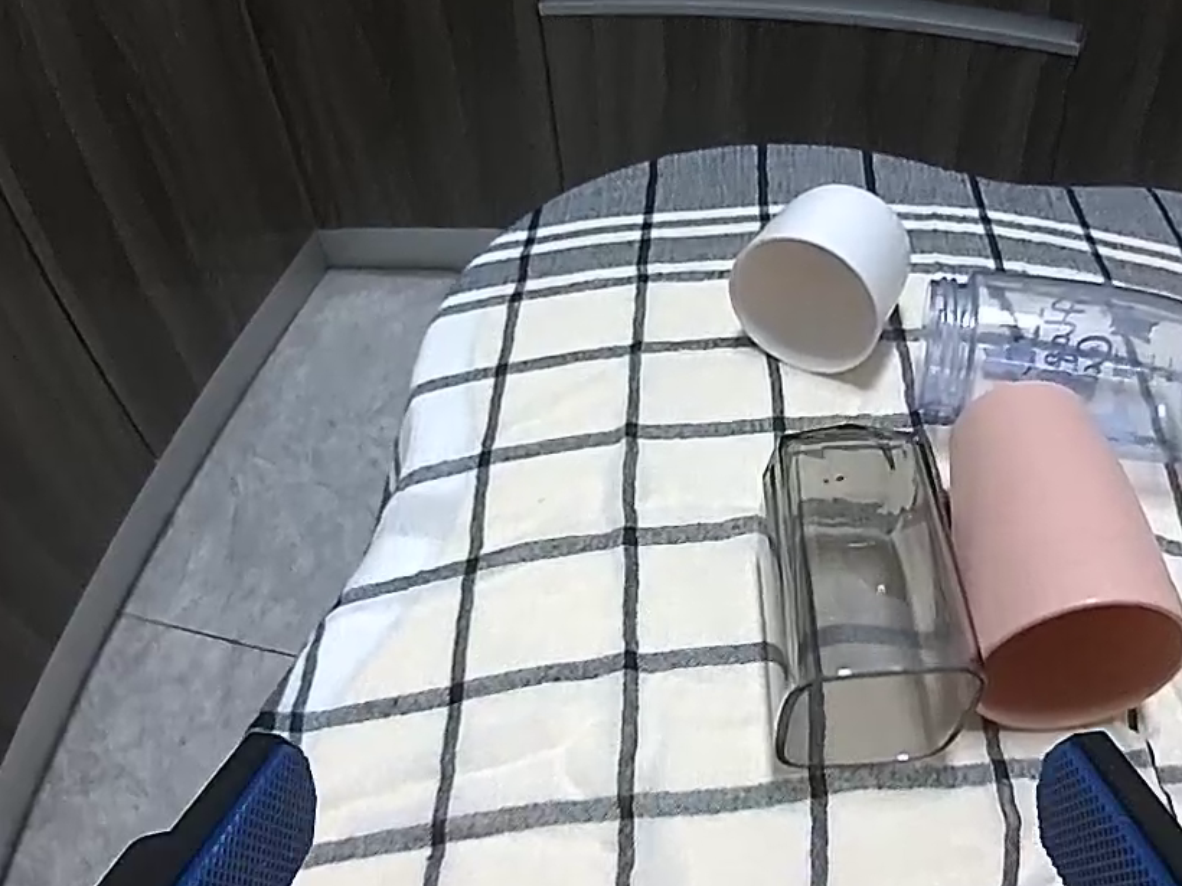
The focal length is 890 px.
Input: To set a block down between the pink cup at pixel (1074, 607) and the white cup at pixel (818, 281) in the image, which side of the white cup at pixel (818, 281) should it go on, right or left?
Output: Right
Input: Towing the white cup at pixel (818, 281) and the pink cup at pixel (1074, 607) away from the lens together, is the white cup at pixel (818, 281) the trailing one?
Output: No
Input: In a coordinate system for this image where y increases upward, would the white cup at pixel (818, 281) get a lower y value than the pink cup at pixel (1074, 607)?
Output: No
Input: Viewed from the camera, which direction does the pink cup at pixel (1074, 607) move if it trades places with the white cup at pixel (818, 281): right or left?
Output: Left
Input: If an ultrasonic sensor beside the lens pinged both, which echo would return first: the pink cup at pixel (1074, 607) or the white cup at pixel (818, 281)?
Output: The pink cup
Input: If you slide a sheet of paper up over the printed photo from its bottom edge, which of the pink cup at pixel (1074, 607) or the white cup at pixel (818, 281) gets hidden first?
Output: The pink cup
